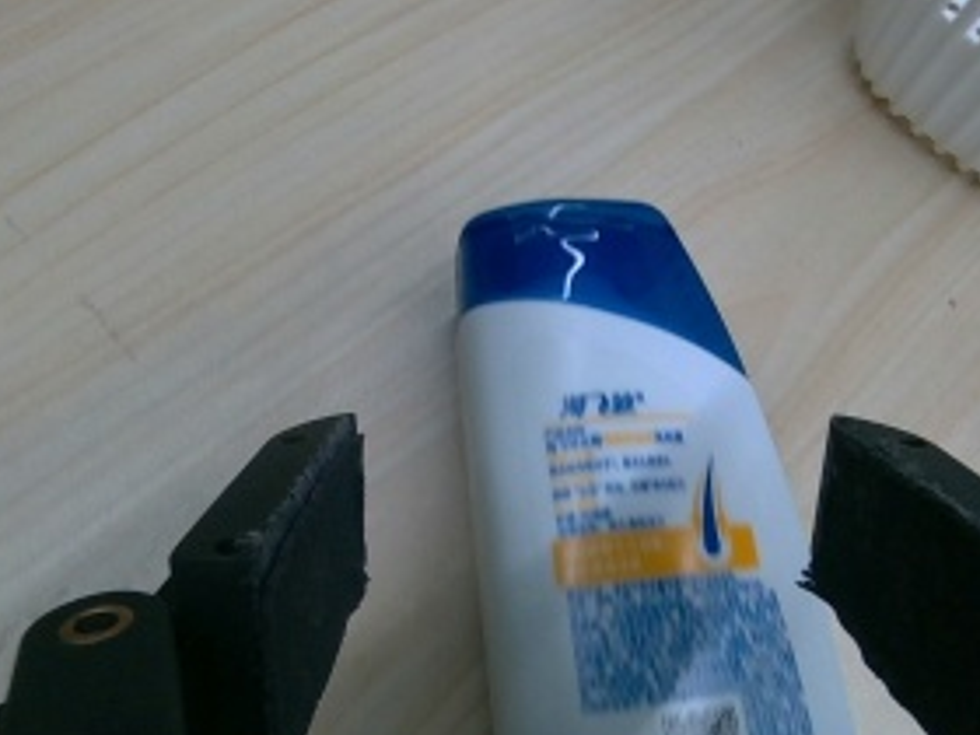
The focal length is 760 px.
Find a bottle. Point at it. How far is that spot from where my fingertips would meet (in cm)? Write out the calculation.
Where the fingertips would meet: pixel (590, 467), depth ≈ 11.4 cm
Bottle: pixel (642, 523), depth ≈ 12.0 cm
Forward = object depth - fingertip depth = 12.0 - 11.4 = 0.6 cm
Right of the fingertips ≈ 0.9 cm
Down from the fingertips ≈ 0.9 cm
Straight-line distance = √(forward² + right² + down²) = √(0.6² + 0.9² + 0.9²) = 1.4 cm
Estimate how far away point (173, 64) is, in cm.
18.2
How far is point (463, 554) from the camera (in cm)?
15.1
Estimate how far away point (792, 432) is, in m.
0.169
